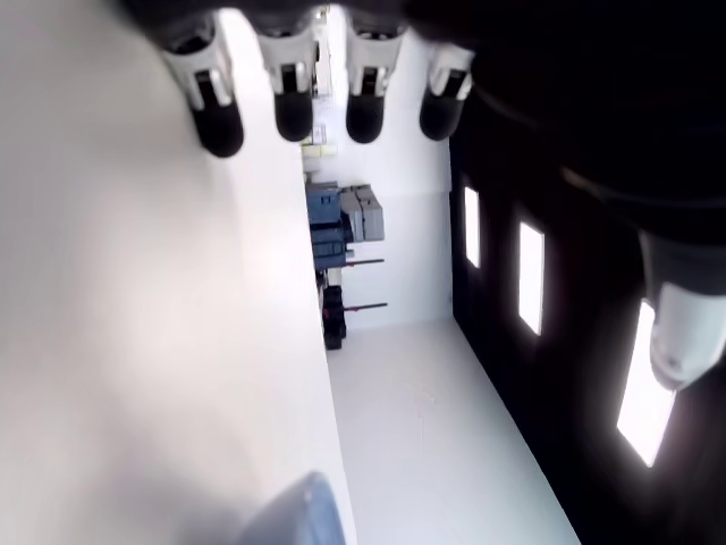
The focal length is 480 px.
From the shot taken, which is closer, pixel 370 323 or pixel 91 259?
pixel 91 259

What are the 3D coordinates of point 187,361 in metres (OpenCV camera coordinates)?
(-0.040, 0.020, 0.102)

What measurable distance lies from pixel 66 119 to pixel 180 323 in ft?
0.18

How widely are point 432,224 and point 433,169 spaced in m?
0.73

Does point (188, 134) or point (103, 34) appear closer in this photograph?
point (103, 34)

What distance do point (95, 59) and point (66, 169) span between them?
2.2 centimetres

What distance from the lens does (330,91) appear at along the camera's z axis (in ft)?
19.17

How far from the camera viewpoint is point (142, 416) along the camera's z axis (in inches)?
2.99

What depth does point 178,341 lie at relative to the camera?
99 mm

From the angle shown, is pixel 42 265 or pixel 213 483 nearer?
pixel 42 265

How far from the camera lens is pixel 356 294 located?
21.837 ft

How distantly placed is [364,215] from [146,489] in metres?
5.37

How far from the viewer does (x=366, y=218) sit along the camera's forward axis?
5.44 meters

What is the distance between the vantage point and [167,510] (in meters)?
0.08

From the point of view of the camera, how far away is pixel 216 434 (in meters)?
0.12

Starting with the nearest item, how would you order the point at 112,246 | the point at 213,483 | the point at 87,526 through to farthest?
the point at 87,526
the point at 112,246
the point at 213,483

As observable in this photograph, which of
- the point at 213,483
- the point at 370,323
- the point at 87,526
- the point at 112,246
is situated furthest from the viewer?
the point at 370,323

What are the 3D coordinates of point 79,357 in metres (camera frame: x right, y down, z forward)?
(-0.042, 0.012, 0.060)

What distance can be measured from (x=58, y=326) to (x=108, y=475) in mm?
25

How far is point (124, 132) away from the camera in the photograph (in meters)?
0.08

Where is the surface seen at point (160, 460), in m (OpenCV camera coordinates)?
(-0.038, 0.036, 0.079)

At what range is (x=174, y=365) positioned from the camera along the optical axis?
0.09 meters
